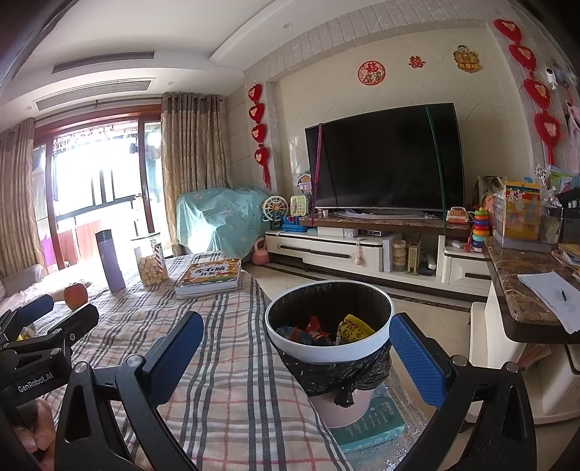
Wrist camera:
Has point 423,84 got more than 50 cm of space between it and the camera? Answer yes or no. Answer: Yes
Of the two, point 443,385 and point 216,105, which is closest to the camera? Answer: Point 443,385
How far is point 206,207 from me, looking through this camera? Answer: 217.6 cm
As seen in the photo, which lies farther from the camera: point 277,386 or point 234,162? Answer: Point 234,162
